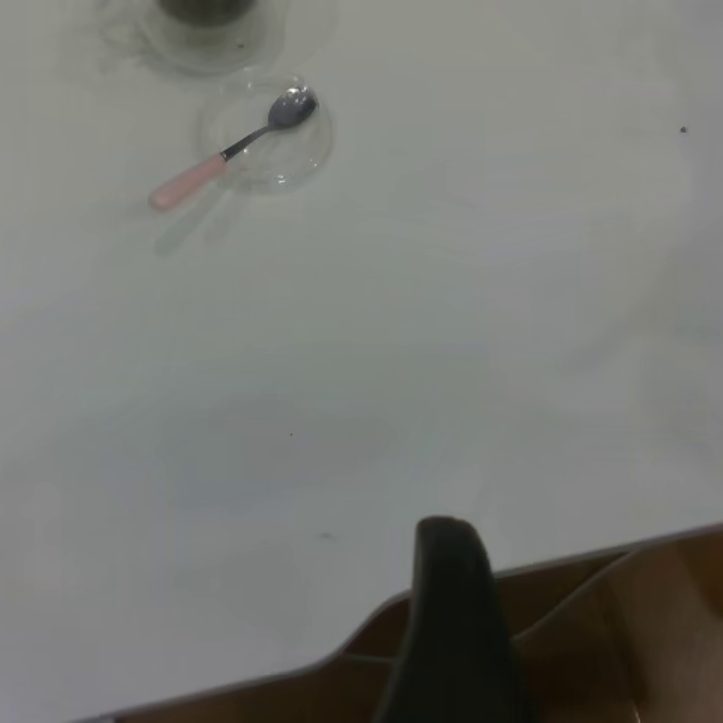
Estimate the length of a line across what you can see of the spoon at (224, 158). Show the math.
True size ≈ 12.9 cm
Edges: (158, 209), (312, 93)
Size in pixels = √((312 − 158)² + (209 − 93)²) = 193 px
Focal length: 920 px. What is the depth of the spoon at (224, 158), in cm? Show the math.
Depth = focal length × true size ÷ size in pixels = 920 × 12.9 ÷ 193 = 61.5 cm
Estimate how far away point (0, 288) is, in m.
0.547
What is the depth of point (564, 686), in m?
1.300
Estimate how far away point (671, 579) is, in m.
1.360
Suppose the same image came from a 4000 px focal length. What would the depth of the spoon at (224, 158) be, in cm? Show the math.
Depth = focal length × true size ÷ size in pixels = 4000 × 12.9 ÷ 193 = 267.4 cm
